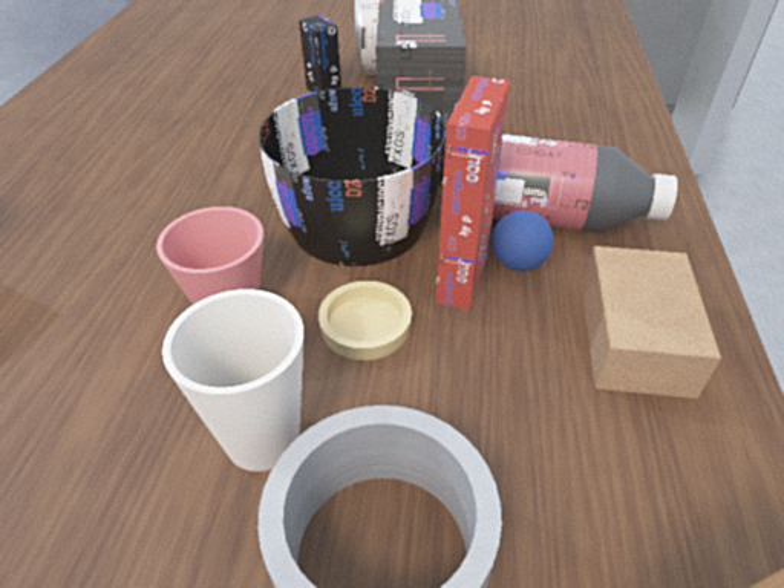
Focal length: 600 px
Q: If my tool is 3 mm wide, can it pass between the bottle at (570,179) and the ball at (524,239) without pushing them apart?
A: Yes.
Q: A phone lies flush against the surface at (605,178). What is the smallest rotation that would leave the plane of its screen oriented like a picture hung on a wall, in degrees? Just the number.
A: 49
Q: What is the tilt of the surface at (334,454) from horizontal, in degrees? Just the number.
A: 90
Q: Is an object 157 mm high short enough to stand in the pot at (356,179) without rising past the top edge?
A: No.
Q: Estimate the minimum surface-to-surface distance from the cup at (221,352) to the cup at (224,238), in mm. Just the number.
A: 50
